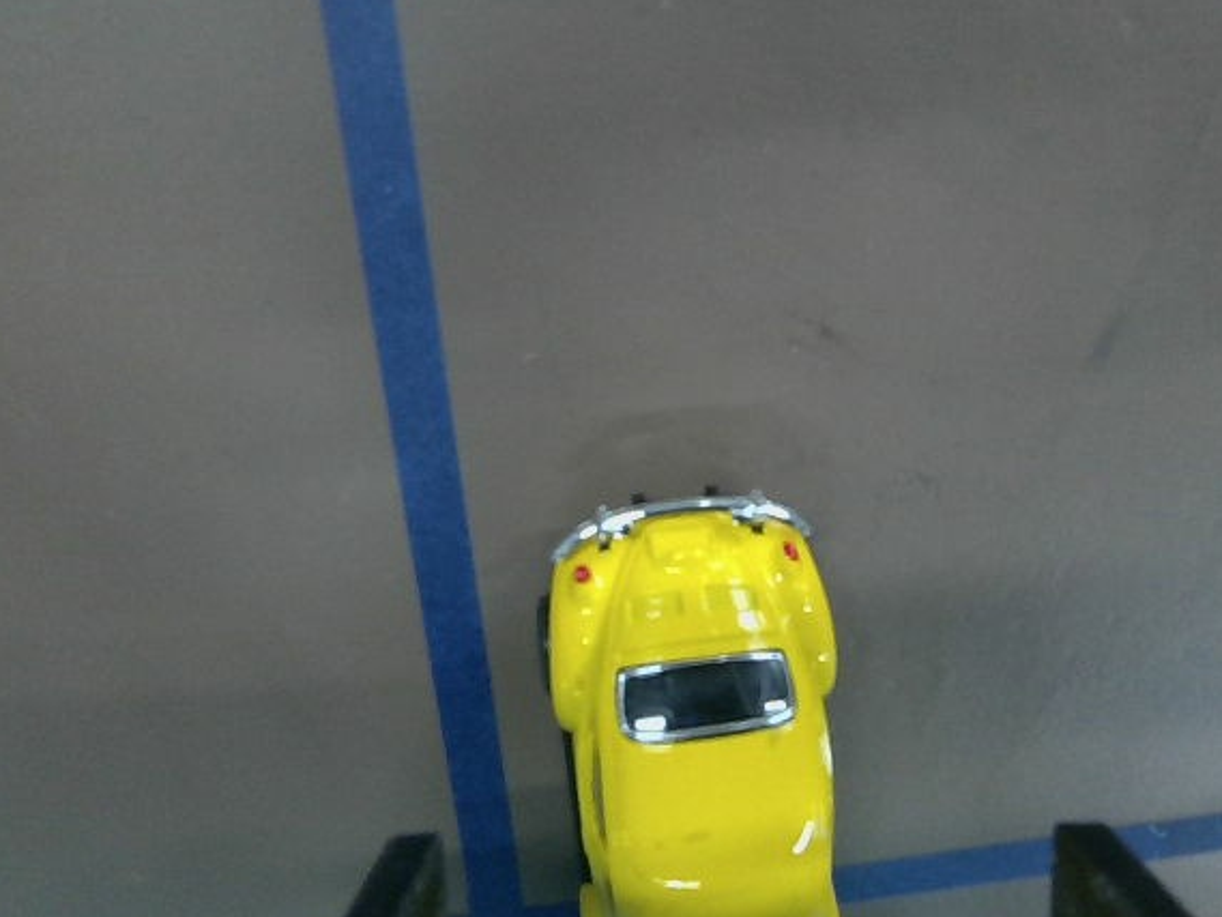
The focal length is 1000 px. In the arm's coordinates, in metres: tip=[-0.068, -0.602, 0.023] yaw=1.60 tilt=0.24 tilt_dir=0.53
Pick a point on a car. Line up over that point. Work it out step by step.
Car: at (686, 617)
Where the gripper would land: (741, 849)
Error right in the picture ≈ -0.008 m
Error up in the picture ≈ 0.040 m
Picture right, in the arm's axes = (cos(yaw), sin(yaw)) = (cos(1.60), sin(1.60)) = (-0.029, 1.000)
Picture up, in the arm's axes = (-sin(yaw), cos(yaw)) = (-1.000, -0.029)
Move = error right × picture right + error up × picture up = -0.008 × (-0.029, 1.000) + 0.040 × (-1.000, -0.029) = (-0.040, -0.009) m
New position = tip + move = (-0.068, -0.602) + (-0.040, -0.009) = (-0.108, -0.611) m
Length of the move = √((-0.040)² + (-0.009)²) = 0.041 m
Already lined up (within 0.02 m)? 0.041 ≥ 0.02, so no
